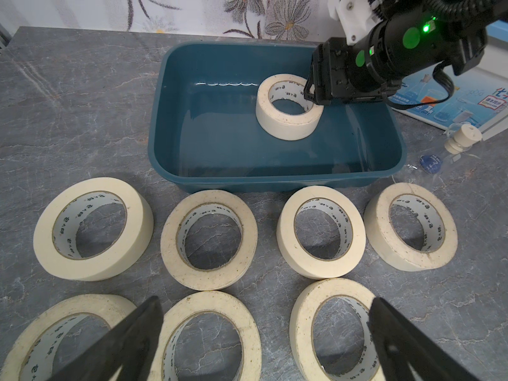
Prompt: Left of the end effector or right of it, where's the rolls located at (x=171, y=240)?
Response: Left.

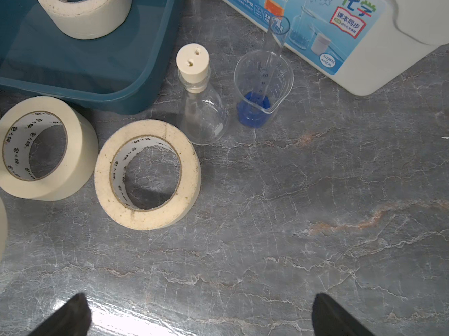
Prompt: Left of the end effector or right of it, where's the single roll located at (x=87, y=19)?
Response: Left.

